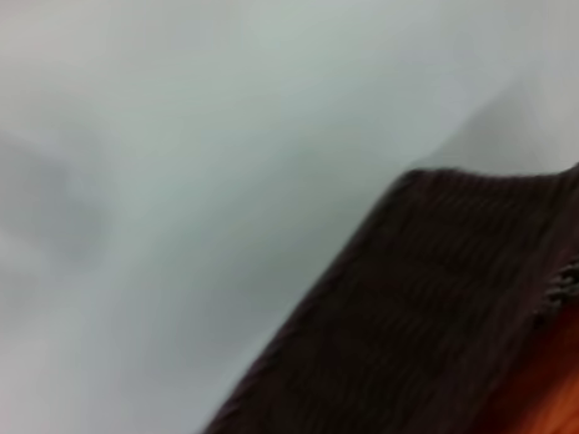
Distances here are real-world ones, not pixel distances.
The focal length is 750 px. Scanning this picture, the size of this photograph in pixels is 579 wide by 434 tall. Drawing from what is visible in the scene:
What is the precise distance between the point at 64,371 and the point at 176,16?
0.12m

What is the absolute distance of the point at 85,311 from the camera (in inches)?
9.82

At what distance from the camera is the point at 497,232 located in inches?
11.26

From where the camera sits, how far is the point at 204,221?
0.905ft

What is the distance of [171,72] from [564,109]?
29.2 cm

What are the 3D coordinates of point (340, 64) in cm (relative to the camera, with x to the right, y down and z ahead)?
(2.1, -6.3, 30.8)

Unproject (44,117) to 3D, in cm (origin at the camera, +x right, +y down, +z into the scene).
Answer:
(-7.2, -2.9, 22.3)

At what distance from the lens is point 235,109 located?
27.4 centimetres

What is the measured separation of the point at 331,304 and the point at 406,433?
0.258 ft

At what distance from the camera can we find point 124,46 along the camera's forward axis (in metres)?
0.24

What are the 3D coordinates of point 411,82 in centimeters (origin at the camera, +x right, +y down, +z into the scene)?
(5.6, -6.1, 34.4)

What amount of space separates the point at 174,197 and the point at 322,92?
0.264 feet

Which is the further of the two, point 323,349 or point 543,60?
point 543,60

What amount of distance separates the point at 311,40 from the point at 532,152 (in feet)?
0.66

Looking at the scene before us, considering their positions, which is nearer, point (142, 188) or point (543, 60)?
point (142, 188)

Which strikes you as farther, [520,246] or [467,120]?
[467,120]

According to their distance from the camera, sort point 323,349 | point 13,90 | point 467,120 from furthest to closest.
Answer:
point 467,120
point 323,349
point 13,90

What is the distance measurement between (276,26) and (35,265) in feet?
0.40

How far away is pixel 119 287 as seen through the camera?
0.842 feet

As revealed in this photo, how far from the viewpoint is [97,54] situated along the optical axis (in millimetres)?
230

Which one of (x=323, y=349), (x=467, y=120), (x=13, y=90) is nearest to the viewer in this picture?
(x=13, y=90)

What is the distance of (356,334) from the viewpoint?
293 millimetres

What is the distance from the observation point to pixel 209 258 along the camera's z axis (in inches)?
11.11
